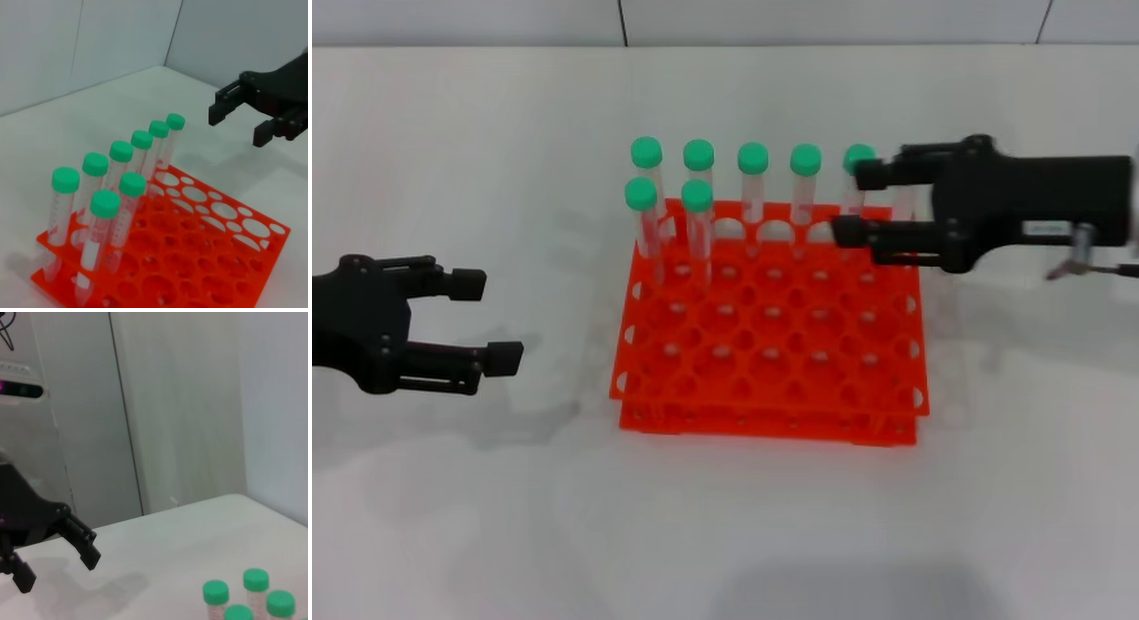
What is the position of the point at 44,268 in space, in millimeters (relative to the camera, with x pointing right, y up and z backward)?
(-91, -95, -323)

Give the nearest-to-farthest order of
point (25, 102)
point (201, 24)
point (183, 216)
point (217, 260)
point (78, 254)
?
point (78, 254) < point (217, 260) < point (183, 216) < point (25, 102) < point (201, 24)

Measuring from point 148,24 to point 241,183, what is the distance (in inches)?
16.58

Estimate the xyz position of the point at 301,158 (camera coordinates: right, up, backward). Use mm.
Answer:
(260, -9, -716)

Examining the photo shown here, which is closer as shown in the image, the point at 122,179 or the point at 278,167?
the point at 122,179

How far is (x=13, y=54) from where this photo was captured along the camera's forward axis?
0.53 metres

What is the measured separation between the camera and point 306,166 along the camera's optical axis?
2.273 ft

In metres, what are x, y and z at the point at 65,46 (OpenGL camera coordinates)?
(-0.141, 0.172, -0.622)

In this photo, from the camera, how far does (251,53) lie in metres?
0.90

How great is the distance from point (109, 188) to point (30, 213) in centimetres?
10.8

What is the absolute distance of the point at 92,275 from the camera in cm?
28.8

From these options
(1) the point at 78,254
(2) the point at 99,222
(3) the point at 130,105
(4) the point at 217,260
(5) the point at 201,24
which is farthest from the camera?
(5) the point at 201,24

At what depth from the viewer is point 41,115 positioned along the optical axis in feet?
1.95

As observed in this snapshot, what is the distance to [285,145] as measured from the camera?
0.75 metres

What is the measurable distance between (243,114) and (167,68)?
0.25 meters

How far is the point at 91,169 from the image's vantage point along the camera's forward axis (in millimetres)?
303

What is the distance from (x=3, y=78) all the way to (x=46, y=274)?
0.32 meters

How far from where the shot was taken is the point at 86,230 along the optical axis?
12.97 inches

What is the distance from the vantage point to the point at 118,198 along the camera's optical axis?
269 mm

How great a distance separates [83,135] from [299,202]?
1.071ft

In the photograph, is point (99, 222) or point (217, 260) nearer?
point (99, 222)

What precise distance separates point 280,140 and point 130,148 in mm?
500

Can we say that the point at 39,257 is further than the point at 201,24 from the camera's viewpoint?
No
